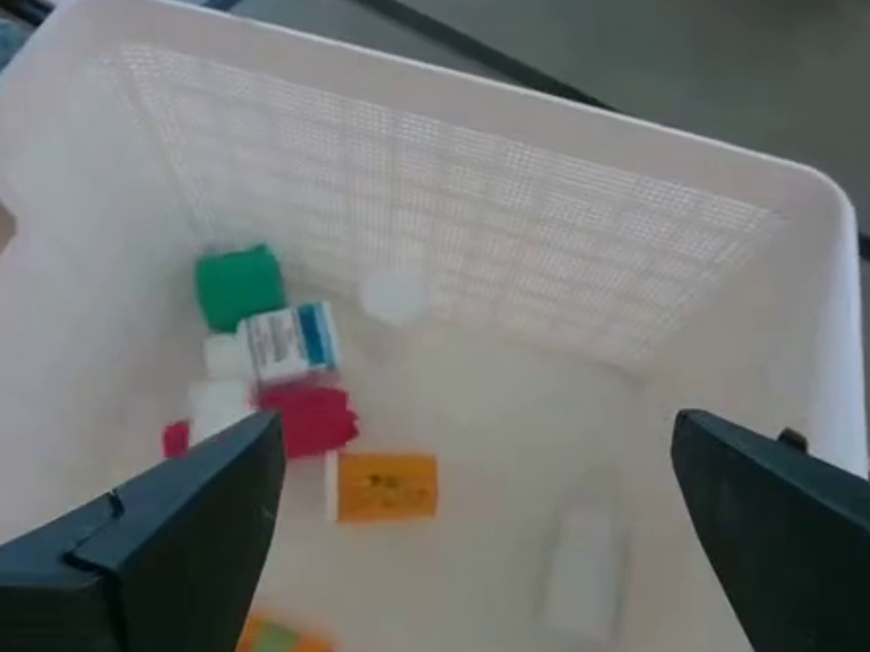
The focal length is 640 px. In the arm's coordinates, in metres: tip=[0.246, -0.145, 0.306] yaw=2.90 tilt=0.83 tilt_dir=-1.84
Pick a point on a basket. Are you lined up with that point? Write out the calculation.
Basket: at (633, 258)
Going straight down, the gripper lands at: (439, 600)
Error right in the image ≈ 0.105 m
Error up in the image ≈ 0.168 m
Image right, in the arm's axes = (cos(yaw), sin(yaw)) = (cos(2.90), sin(2.90)) = (-0.971, 0.239)
Image up, in the arm's axes = (-sin(yaw), cos(yaw)) = (-0.239, -0.971)
Move = error right · image right + error up · image up = 0.105 · (-0.971, 0.239) + 0.168 · (-0.239, -0.971) = (-0.142, -0.138) m
Goal = tip + move = (0.246, -0.145) + (-0.142, -0.138) = (0.104, -0.283) m
Length of the move = √((-0.142)² + (-0.138)²) = 0.198 m
Lined up (within 0.02 m)? 0.198 ≥ 0.02, so no
